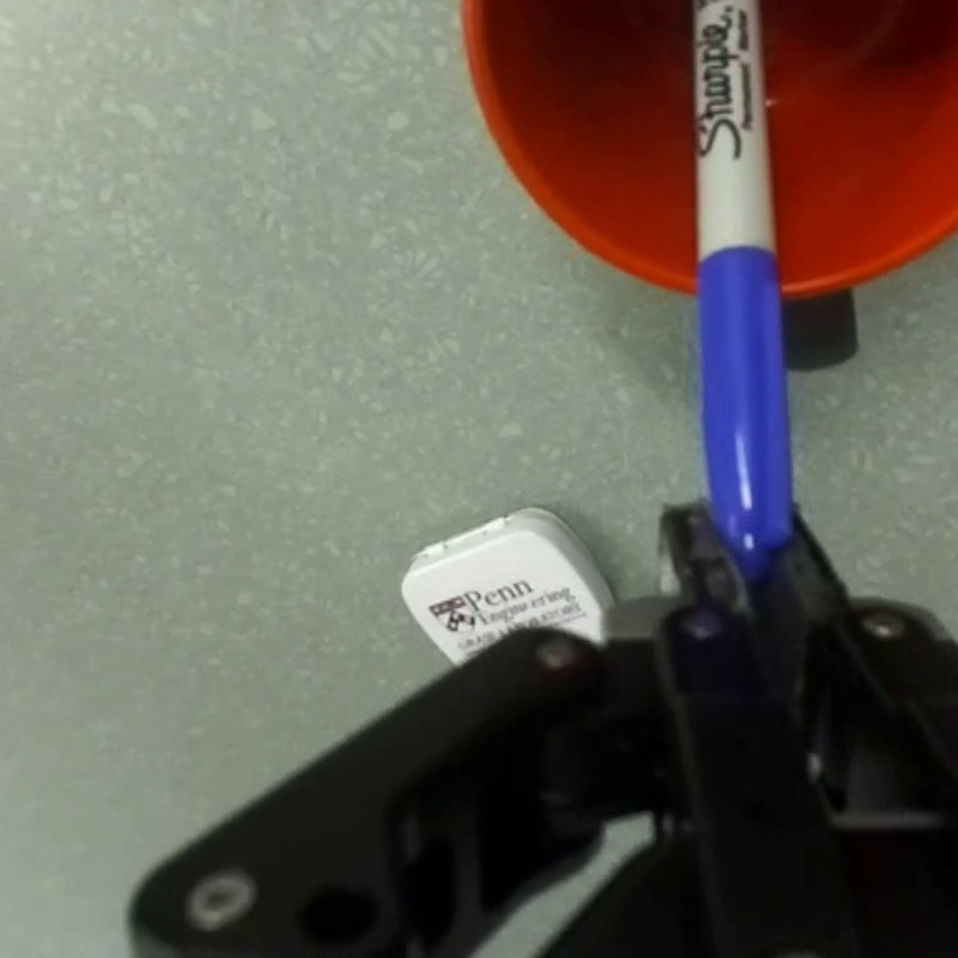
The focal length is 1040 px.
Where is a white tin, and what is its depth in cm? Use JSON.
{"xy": [510, 590], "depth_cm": 32.3}
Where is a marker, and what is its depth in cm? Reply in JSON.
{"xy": [738, 348], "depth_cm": 16.2}
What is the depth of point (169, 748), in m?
0.433
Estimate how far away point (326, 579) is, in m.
0.358
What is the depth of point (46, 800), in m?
0.475
